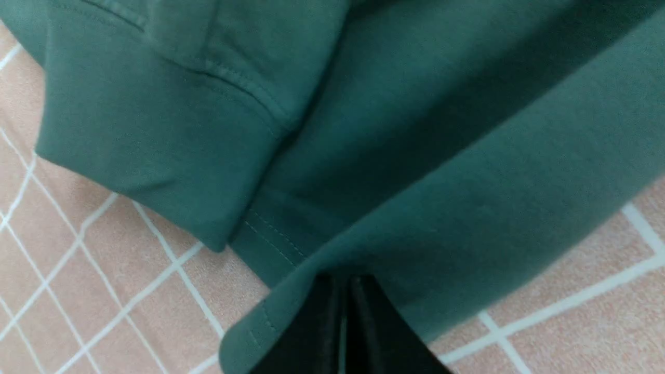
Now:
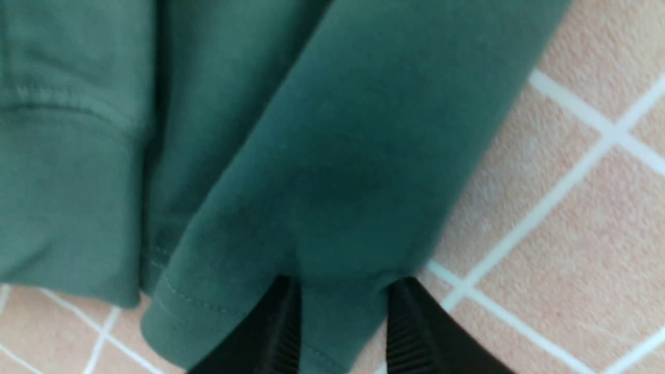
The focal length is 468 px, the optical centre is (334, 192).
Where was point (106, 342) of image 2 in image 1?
[174, 271]
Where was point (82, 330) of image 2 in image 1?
[159, 255]
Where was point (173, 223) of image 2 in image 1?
[279, 199]
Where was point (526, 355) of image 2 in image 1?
out of view
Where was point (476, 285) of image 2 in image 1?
[508, 337]
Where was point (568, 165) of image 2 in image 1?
[620, 268]
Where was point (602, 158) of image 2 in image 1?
[650, 271]
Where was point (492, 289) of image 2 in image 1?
[521, 344]
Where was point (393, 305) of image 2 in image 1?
on the gripper
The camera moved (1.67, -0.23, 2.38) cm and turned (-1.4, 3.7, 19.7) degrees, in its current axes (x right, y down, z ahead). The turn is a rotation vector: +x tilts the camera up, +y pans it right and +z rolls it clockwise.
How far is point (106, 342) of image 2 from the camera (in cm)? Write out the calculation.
In image 1: (174, 271)
Lens distortion: small
With the camera's turn undone = (174, 271) rotated by (1.4, -3.7, -19.7) degrees = (176, 316)
Disparity in x = 176 - 106 = 70 px
Pixels from centre = 176 - 334 = -158 px
Depth = (focal length × move right - pixels from centre × move ahead) / disparity = (468 × 1.67 - (-158) × 2.38) / 70 = (781.56 - (-376.04)) / 70 = 1157.6 / 70 = 16.5 cm
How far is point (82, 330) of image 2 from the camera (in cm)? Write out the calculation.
In image 1: (159, 255)
Lens distortion: small
With the camera's turn undone = (159, 255) rotated by (1.4, -3.7, -19.7) degrees = (156, 307)
Disparity in x = 156 - 82 = 74 px
Pixels from centre = 156 - 334 = -178 px
Depth = (focal length × move right - pixels from centre × move ahead) / disparity = (468 × 1.67 - (-178) × 2.38) / 74 = (781.56 - (-423.64)) / 74 = 1205.2 / 74 = 16.3 cm
